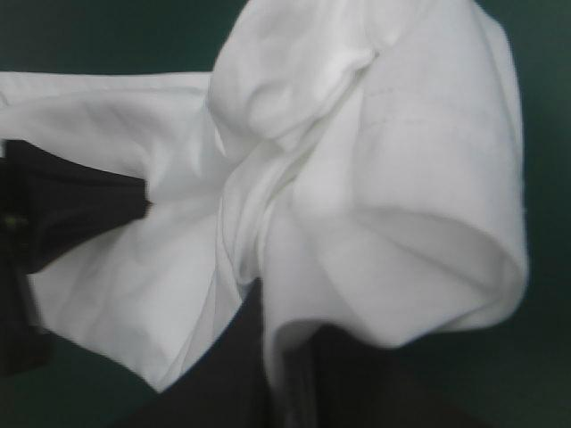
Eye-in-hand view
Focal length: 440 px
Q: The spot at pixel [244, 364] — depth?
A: Maybe 7.7 cm.
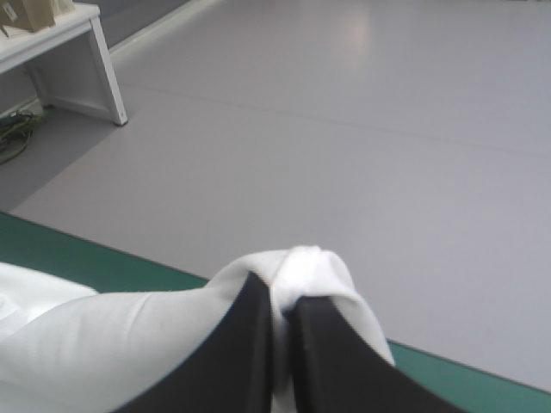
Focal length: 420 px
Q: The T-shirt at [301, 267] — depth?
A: Maybe 11.1 cm.
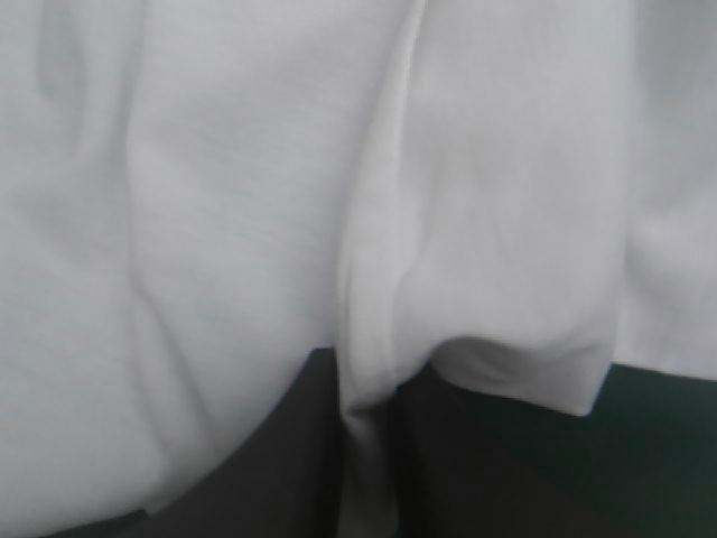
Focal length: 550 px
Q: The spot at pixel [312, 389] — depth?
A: Maybe 9.8 cm.
